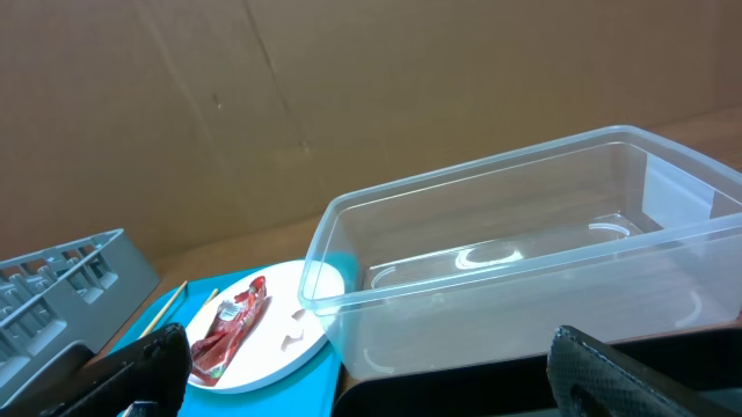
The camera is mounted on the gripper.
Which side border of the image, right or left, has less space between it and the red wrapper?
left
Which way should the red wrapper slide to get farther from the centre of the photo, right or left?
left
